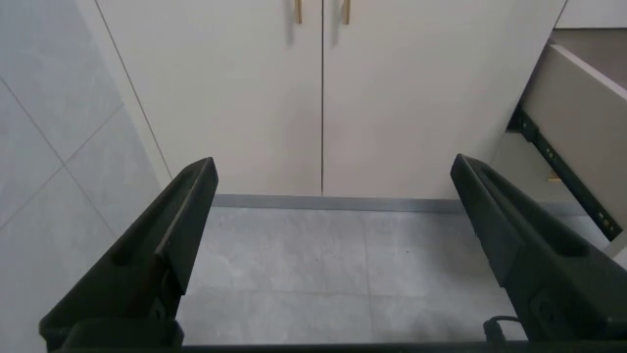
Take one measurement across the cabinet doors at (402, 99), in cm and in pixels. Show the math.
Actual size ~ 42.0 cm
Edge pixels: (323, 99), (518, 99)
Apparent size = 518 - 323 = 195 px
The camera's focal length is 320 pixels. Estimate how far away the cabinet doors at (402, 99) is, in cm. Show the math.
Depth = focal length * actual size / apparent size = 320 * 42.0 / 195 = 68.9 cm
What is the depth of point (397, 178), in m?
0.864
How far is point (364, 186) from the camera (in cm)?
88.7
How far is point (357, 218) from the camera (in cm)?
101.7
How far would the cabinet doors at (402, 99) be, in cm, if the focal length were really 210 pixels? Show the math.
Depth = focal length * actual size / apparent size = 210 * 42.0 / 195 = 45.2 cm
